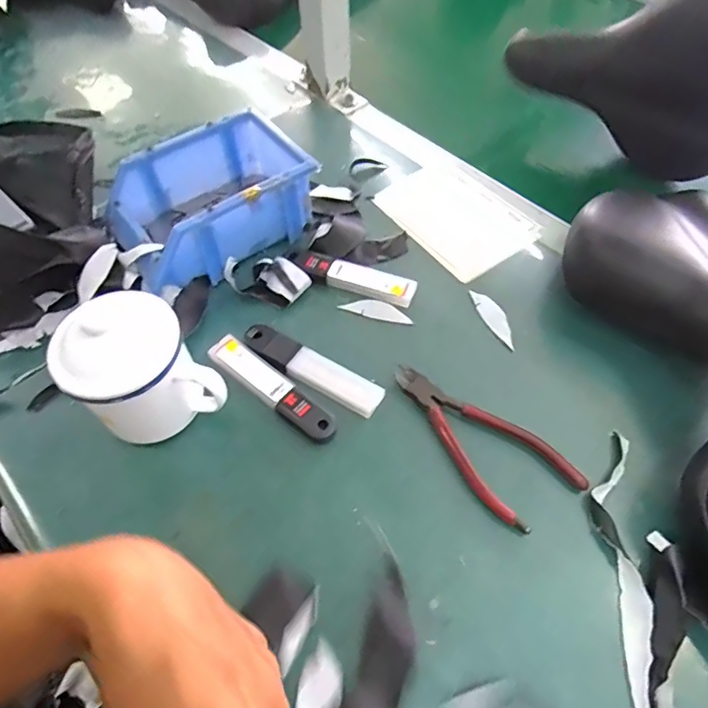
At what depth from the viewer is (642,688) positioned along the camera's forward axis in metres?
0.298

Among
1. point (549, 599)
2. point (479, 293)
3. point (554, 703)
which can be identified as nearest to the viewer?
point (554, 703)

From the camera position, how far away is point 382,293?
47.2cm

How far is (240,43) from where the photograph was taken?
2.661ft

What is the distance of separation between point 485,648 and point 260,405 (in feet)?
0.747

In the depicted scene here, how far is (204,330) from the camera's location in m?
0.457

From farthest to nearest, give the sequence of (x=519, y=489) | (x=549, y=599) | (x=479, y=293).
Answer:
1. (x=479, y=293)
2. (x=519, y=489)
3. (x=549, y=599)

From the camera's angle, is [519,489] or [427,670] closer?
[427,670]

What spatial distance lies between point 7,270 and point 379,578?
41.9cm

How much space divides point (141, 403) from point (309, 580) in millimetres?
176

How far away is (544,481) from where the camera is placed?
0.377m

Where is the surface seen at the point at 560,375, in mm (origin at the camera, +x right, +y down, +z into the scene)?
(173, 18, 434)

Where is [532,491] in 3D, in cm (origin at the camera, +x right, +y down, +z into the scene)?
(12.8, 9.9, 37.2)

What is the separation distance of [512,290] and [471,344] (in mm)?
74

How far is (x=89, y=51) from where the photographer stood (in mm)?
850

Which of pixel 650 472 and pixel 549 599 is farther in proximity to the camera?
pixel 650 472

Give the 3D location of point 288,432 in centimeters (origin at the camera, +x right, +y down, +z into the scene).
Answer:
(-5.1, 6.0, 39.7)

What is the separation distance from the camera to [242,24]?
799 mm

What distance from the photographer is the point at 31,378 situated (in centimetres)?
42.1

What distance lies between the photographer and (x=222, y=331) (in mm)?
452

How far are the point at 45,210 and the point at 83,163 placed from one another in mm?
69

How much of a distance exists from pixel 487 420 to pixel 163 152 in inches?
15.10

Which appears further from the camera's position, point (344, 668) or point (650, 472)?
point (650, 472)
